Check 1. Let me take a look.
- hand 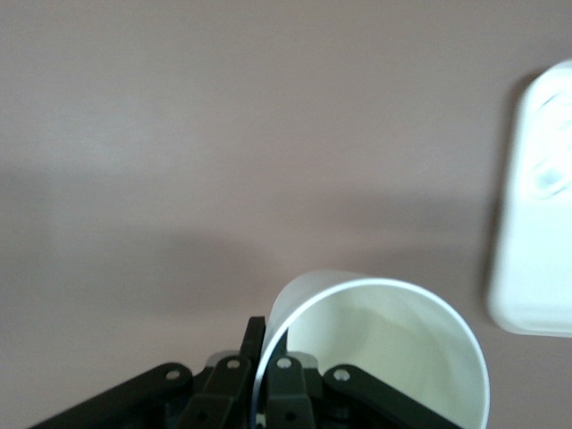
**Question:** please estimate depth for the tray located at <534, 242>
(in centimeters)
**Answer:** approx. 29.6 cm

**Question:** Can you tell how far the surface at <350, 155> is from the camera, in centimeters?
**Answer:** approx. 28.6 cm

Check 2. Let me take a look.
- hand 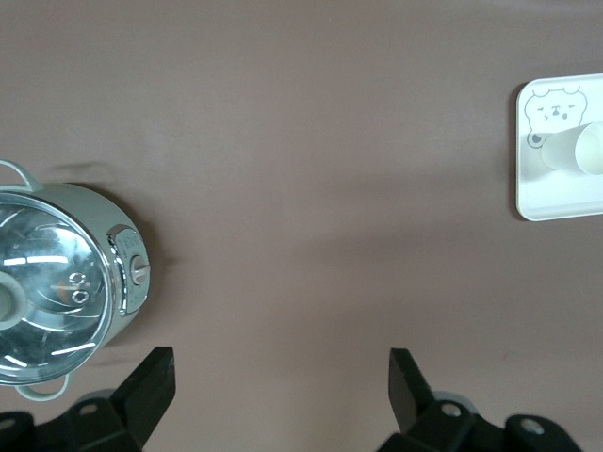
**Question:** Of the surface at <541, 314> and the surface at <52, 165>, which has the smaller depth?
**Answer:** the surface at <52, 165>

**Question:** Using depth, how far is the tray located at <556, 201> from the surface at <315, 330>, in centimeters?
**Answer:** approx. 45.2 cm

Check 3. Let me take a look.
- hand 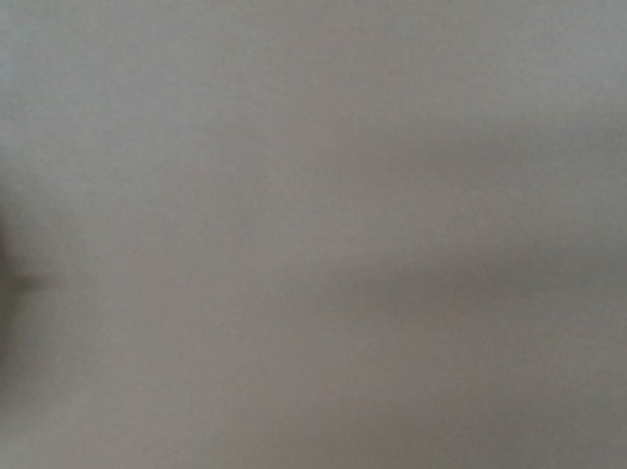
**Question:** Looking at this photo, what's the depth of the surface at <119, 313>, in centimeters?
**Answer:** approx. 59.1 cm

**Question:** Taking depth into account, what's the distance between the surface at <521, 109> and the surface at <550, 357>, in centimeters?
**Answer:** approx. 19.5 cm

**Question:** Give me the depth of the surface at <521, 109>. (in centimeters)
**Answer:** approx. 58.7 cm

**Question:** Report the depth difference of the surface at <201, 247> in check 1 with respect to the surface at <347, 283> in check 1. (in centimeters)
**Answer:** approx. 16.8 cm

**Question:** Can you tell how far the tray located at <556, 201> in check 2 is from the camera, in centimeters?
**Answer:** approx. 59.7 cm

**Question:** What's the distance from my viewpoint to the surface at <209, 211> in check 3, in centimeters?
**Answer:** approx. 58.4 cm

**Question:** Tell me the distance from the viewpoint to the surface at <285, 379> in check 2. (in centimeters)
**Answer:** approx. 62.3 cm

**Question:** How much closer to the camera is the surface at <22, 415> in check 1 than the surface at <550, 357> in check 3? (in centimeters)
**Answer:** 31.3 cm

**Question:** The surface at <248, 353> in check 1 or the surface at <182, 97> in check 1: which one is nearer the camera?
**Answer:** the surface at <248, 353> in check 1

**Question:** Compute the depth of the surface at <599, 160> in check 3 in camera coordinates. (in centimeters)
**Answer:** approx. 59.7 cm

